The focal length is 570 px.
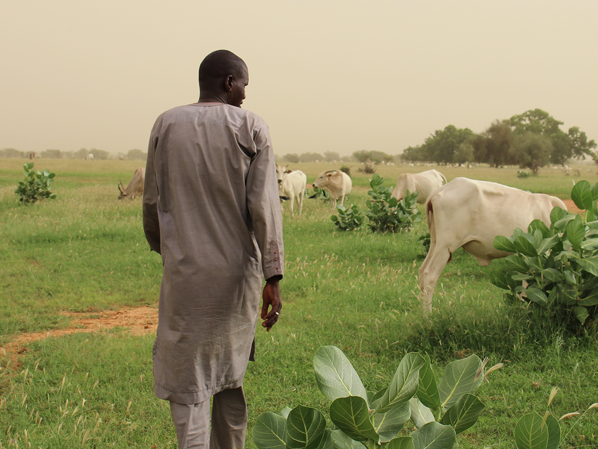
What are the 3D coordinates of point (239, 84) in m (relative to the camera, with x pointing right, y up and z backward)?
(-0.30, 0.71, -2.94)

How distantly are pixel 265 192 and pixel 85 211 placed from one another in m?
13.7

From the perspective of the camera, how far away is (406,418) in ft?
4.44

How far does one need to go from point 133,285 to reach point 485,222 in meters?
4.73

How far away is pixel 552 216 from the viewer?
504 centimetres

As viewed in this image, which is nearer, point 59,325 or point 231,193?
point 231,193

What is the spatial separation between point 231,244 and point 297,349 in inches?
99.8

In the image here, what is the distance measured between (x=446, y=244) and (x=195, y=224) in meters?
4.09

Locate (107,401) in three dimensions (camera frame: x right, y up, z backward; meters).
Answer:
(-1.36, -1.26, -4.17)

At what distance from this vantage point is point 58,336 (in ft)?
19.2

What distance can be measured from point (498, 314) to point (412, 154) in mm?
75116

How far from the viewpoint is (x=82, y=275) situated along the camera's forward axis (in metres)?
8.44

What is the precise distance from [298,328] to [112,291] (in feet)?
10.3

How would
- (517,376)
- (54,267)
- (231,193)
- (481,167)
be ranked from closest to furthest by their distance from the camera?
1. (231,193)
2. (517,376)
3. (54,267)
4. (481,167)

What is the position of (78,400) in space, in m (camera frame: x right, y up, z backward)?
(-1.56, -1.25, -4.17)

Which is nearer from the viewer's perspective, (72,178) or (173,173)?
(173,173)

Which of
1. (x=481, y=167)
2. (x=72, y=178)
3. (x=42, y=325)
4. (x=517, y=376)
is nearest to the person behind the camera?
(x=517, y=376)

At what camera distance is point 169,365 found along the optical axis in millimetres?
2730

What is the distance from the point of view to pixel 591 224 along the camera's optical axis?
483 cm

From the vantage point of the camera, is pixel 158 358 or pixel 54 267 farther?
pixel 54 267

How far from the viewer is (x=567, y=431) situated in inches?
133

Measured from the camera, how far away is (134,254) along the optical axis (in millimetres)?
9865

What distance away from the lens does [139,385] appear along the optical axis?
4.43 metres
